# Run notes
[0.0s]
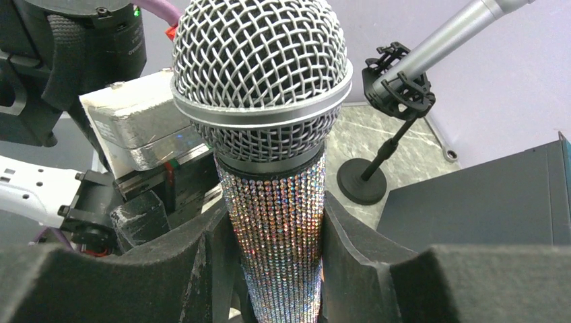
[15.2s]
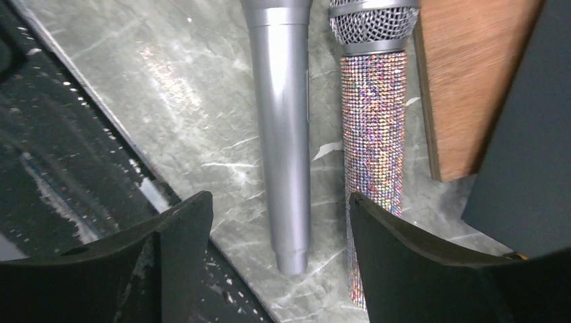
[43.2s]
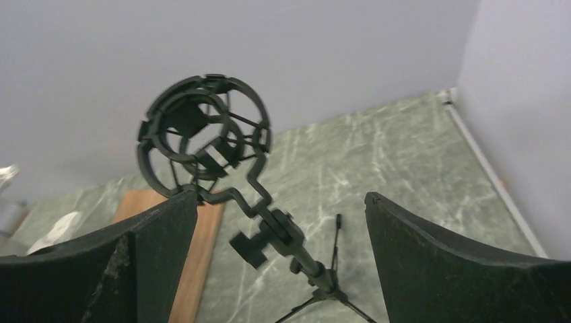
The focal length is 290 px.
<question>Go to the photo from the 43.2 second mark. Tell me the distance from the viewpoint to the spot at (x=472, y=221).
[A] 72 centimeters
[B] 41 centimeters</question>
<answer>B</answer>
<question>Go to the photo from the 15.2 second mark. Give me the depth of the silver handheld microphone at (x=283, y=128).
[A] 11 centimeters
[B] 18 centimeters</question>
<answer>B</answer>
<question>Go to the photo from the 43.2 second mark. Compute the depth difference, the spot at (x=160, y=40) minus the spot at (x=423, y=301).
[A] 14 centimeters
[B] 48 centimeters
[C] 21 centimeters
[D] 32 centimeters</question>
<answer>D</answer>
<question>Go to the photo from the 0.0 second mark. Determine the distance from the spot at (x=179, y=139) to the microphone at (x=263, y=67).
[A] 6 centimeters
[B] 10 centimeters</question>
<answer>A</answer>
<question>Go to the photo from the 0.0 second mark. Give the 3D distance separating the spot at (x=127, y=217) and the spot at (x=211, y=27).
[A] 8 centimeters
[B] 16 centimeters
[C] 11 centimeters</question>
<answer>C</answer>
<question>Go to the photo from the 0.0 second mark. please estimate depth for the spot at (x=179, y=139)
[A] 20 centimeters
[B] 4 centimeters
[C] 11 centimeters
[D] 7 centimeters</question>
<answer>C</answer>
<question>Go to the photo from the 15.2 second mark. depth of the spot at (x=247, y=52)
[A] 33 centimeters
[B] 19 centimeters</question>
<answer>B</answer>
